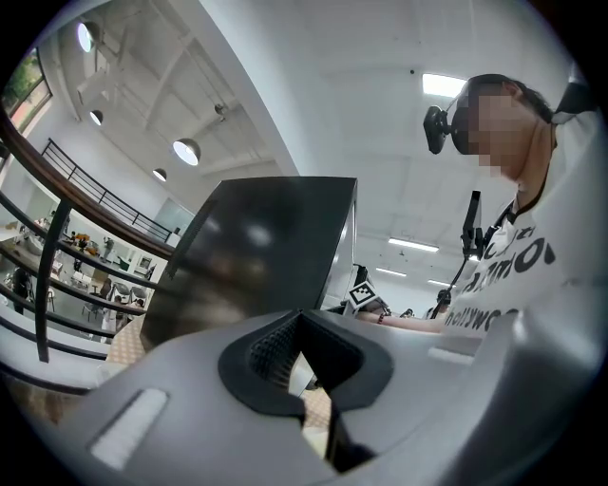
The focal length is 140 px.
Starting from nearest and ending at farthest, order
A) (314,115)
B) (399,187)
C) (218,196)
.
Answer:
(218,196) < (314,115) < (399,187)

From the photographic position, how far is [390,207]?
3.254 metres

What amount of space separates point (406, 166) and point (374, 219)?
1870 millimetres

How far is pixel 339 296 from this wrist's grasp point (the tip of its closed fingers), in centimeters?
41.5

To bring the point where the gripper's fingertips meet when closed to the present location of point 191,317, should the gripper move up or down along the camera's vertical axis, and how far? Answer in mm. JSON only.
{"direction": "down", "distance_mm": 59}

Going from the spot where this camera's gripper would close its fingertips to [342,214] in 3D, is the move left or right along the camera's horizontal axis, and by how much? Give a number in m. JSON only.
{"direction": "right", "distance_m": 0.040}

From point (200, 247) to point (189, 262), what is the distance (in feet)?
0.117

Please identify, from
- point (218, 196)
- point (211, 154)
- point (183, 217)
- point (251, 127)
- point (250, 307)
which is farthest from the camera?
point (183, 217)

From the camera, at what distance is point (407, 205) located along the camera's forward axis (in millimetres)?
2978

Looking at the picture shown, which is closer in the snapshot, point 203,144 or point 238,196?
point 238,196

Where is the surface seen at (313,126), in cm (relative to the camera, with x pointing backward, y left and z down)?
(-154.6, -12.7, -147.4)

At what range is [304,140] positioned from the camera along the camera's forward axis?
55.67 inches

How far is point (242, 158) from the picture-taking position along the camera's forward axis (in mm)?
3235

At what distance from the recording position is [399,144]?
1904 millimetres

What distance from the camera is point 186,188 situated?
4089 millimetres

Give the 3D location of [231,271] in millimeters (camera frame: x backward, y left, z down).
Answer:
(-178, 96, 41)

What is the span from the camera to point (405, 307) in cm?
522.9

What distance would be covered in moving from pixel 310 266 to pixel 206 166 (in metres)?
5.425

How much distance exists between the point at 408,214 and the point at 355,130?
250.0 centimetres

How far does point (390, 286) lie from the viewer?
19.028 feet

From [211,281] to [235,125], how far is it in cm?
351.0

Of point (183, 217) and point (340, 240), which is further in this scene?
point (183, 217)

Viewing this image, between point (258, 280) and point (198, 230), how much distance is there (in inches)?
7.64

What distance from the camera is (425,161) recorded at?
1916 mm

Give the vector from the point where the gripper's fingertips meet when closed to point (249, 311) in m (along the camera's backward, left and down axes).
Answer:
(-0.036, 0.068, 0.026)

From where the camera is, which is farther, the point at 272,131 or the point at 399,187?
the point at 399,187

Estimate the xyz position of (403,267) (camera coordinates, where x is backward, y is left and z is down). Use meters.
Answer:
(-5.486, -4.381, 1.130)
